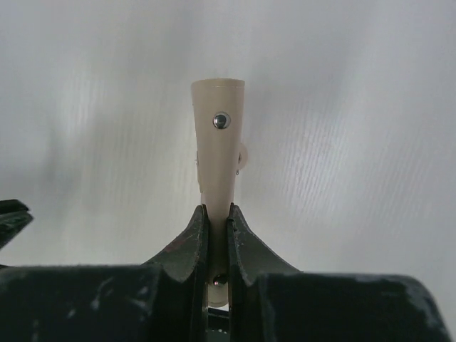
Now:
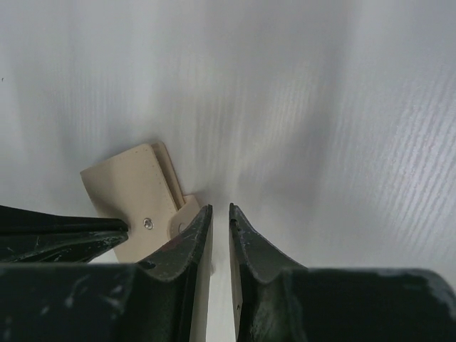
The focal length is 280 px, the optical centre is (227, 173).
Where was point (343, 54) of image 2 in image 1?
[295, 70]
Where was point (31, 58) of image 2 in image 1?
[14, 52]
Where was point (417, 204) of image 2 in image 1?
[339, 163]
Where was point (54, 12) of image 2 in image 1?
[51, 14]
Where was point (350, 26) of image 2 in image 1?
[299, 54]
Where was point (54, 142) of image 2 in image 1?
[34, 133]
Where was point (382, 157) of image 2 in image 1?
[318, 134]
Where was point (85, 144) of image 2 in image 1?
[74, 134]
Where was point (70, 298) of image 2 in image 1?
on the gripper
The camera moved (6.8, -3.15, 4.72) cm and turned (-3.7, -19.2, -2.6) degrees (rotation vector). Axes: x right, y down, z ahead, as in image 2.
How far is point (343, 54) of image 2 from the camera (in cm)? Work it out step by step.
In image 1: (295, 70)
Lens distortion: small
Corrected for the turn = (295, 70) rotated by (3.7, 19.2, 2.6) degrees = (418, 36)
Parallax in x = 418 - 343 = 75 px
Pixels from centre = 418 - 227 = 191 px
Depth = (focal length * move right - pixels from centre * move ahead) / parallax = (280 * 6.8 - 191 * 4.72) / 75 = (1904 - 901.52) / 75 = 1002.48 / 75 = 13.4 cm
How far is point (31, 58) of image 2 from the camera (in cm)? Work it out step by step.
In image 1: (14, 52)
Lens distortion: small
Corrected for the turn = (14, 52) rotated by (3.7, 19.2, 2.6) degrees = (137, 45)
Parallax in x = 137 - 31 = 106 px
Pixels from centre = 137 - 227 = -90 px
Depth = (focal length * move right - pixels from centre * move ahead) / parallax = (280 * 6.8 - (-90) * 4.72) / 106 = (1904 - (-424.8)) / 106 = 2328.8 / 106 = 22.0 cm
